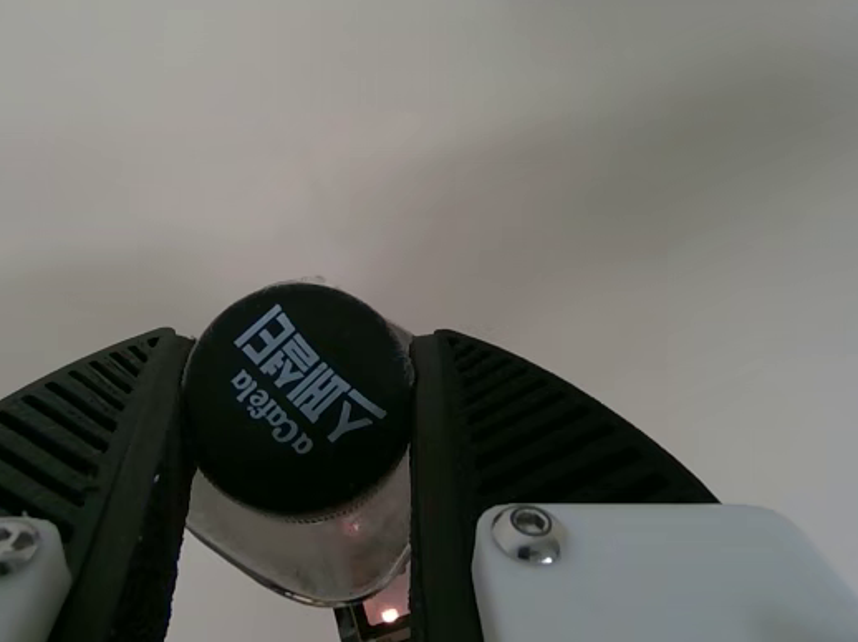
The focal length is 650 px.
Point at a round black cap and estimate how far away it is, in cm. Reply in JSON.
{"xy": [300, 373], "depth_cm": 10.9}
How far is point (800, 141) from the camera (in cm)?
32.4
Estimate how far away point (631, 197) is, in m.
0.31
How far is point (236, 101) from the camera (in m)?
0.33
